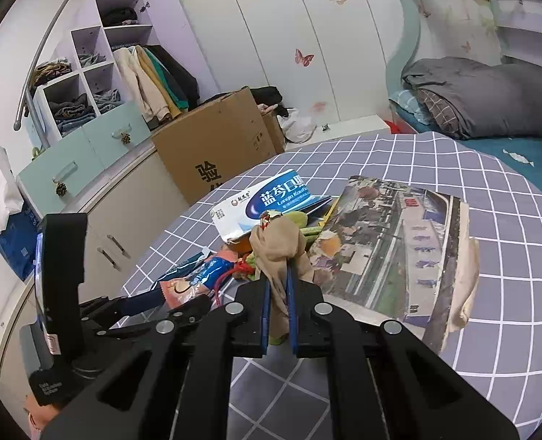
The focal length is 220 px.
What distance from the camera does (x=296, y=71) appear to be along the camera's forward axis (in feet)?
3.993

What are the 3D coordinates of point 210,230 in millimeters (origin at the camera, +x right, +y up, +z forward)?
(-81, -14, 296)

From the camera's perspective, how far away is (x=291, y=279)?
0.103 metres

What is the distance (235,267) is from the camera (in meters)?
0.192

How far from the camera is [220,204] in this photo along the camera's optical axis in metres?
0.254

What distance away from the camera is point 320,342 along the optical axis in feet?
0.218

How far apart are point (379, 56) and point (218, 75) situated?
1099mm

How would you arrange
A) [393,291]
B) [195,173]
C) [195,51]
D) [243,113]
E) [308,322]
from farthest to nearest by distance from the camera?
[195,51], [195,173], [243,113], [393,291], [308,322]

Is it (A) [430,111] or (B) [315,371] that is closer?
(B) [315,371]

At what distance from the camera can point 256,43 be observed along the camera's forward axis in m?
1.118

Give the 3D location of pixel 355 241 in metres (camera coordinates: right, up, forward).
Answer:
(0.053, -0.014, 0.134)

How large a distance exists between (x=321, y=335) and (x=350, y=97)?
155.0cm

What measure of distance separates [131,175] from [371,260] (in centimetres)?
100.4

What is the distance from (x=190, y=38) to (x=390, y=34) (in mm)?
1322

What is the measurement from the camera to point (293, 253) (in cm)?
12.4

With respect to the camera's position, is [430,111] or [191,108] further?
[191,108]

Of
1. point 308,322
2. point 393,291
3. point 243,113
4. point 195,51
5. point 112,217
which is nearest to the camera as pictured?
point 308,322

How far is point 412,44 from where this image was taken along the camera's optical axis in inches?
34.38

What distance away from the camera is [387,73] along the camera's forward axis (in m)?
1.071

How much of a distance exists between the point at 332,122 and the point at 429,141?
128.1 cm

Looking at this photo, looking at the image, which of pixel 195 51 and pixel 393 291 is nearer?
pixel 393 291

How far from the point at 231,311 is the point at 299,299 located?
0.028 meters

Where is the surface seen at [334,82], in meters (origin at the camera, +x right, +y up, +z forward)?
(0.407, 0.890, 1.220)
